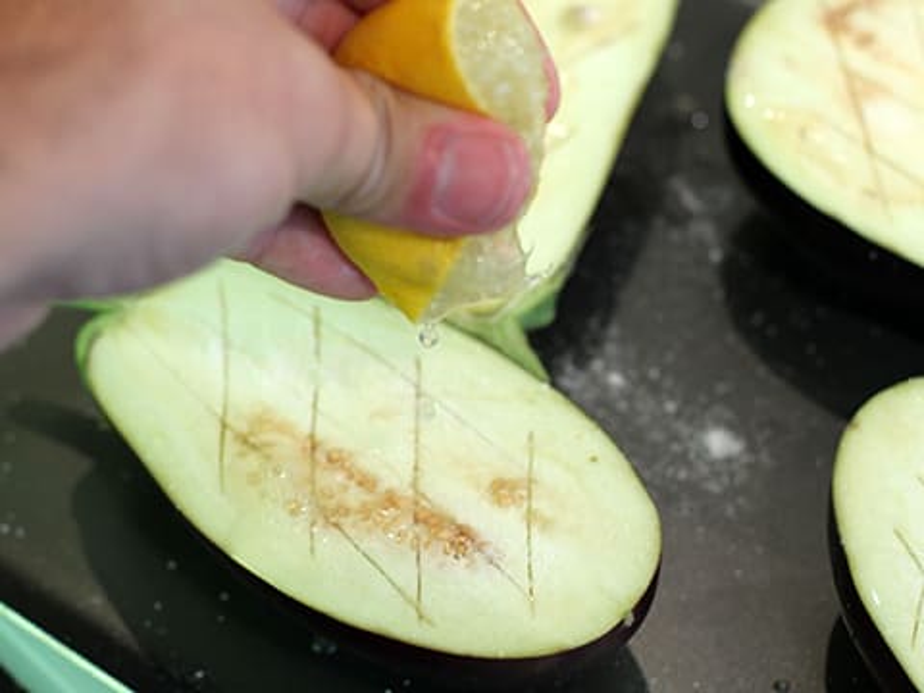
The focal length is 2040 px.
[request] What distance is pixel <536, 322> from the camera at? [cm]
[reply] ~50.2 centimetres
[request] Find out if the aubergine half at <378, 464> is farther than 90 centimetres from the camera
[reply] no
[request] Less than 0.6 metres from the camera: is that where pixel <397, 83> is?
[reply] yes
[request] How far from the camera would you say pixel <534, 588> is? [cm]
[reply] ~42.3 centimetres
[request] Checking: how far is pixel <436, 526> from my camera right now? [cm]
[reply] ~43.4 centimetres
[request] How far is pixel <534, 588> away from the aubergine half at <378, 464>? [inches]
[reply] ~1.8 inches
